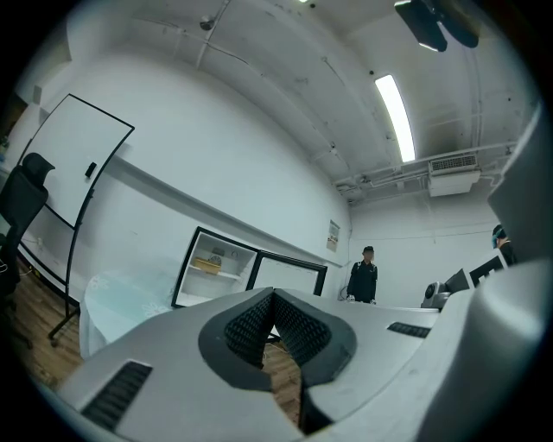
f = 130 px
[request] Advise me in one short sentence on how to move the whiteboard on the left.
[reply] Hold its frame or stand with a steady grip and move it slowly so that it doesn't tip or hit the chair beside it.
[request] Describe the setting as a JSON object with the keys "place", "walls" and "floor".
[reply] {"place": "indoor room", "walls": "white", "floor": "wood-look"}
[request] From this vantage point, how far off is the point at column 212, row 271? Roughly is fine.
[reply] ~0.7 metres
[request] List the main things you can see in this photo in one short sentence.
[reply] I can see a gripper with dark textured fingers, a whiteboard on a stand, a black office chair, a white cabinet with shelves, a ceiling light, an air conditioner and a person in dark clothes.
